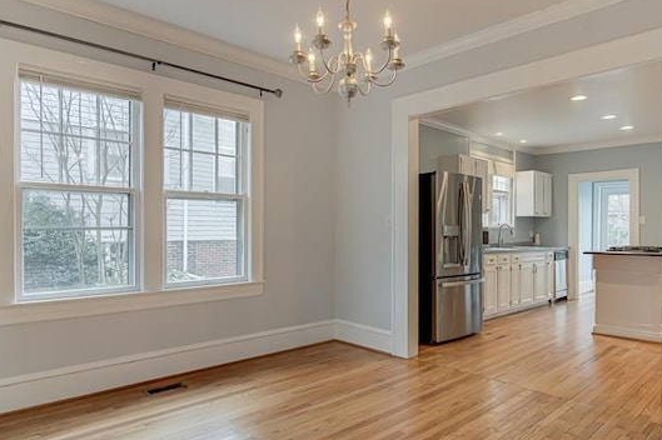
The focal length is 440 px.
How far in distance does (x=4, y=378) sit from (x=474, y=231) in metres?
4.62

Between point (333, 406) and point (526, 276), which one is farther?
point (526, 276)

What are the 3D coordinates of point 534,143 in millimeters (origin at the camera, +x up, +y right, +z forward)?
(1318, 3499, 7682)

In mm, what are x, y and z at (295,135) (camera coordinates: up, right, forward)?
(873, -363, 4618)

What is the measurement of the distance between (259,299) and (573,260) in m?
6.23

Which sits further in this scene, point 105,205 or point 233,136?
point 233,136

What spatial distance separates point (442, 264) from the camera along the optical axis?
484 centimetres

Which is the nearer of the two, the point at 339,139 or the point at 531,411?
the point at 531,411

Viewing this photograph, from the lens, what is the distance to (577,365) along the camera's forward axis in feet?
13.4

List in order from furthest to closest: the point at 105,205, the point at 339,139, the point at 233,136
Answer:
the point at 339,139 → the point at 233,136 → the point at 105,205

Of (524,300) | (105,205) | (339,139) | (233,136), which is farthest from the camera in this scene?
(524,300)

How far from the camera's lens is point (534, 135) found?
7059 millimetres

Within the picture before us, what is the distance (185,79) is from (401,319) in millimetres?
2936

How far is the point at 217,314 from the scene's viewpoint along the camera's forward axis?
13.1 ft

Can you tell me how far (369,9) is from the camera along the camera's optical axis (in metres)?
3.24

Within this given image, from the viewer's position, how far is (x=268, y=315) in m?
4.38

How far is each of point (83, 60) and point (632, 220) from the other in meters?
8.07

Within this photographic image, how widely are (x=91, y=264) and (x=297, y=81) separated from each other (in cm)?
264

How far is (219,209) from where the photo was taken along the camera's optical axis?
13.5 ft

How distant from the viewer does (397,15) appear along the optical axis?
132 inches

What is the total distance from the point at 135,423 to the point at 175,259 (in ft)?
4.53

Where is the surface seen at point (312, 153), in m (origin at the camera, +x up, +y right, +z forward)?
(0.71, -0.20, 4.76)

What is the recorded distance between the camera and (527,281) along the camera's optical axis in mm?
6848
